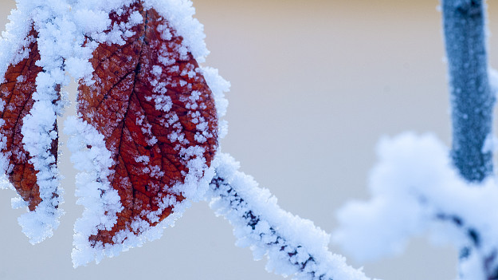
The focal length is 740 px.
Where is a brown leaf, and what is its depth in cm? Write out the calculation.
Position in the image: (147, 116)
Opposite edges: (138, 1), (150, 224)
Size in pixels = √((150 − 138)² + (224 − 1)²) = 223 px
True size ≈ 4.5 cm
Distance from the camera = focal length × true size ÷ size in pixels = 740 × 4.5 ÷ 223 = 14.9 cm
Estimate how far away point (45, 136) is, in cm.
14.5
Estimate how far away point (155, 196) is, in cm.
15.1
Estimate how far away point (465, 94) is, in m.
0.144
